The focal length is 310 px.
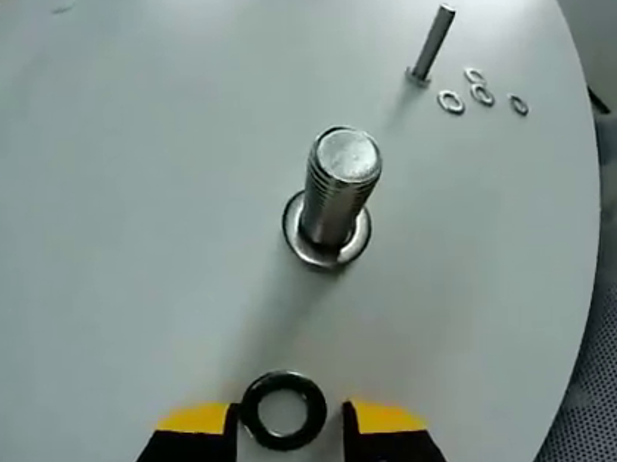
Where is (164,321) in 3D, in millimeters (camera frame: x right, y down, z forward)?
(-64, 39, 123)

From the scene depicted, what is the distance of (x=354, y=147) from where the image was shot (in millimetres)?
78

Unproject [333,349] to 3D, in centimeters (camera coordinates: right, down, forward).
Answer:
(1.1, 5.0, 12.5)

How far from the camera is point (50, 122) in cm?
15.6

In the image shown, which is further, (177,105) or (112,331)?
(177,105)

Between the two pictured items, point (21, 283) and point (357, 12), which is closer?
point (21, 283)

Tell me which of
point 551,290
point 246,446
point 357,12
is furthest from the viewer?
point 357,12

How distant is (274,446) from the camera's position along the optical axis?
0.108 metres

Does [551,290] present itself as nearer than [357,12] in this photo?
Yes

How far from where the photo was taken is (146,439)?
0.342ft

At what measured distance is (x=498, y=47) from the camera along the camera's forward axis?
214 millimetres

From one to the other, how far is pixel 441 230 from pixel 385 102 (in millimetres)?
82

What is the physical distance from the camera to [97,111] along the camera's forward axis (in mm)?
159

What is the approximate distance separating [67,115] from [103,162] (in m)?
0.068

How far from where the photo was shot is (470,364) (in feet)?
0.415

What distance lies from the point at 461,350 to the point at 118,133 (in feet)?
0.723

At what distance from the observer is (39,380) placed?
0.344 ft

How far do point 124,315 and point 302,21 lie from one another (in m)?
0.225

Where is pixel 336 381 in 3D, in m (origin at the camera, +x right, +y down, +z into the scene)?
(0.013, 0.064, 0.121)

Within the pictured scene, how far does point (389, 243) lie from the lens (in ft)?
0.467

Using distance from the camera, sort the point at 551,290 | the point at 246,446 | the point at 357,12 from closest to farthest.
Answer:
the point at 246,446 → the point at 551,290 → the point at 357,12

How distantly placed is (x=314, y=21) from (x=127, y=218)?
188mm

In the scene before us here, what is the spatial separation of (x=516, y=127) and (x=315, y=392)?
0.214 meters
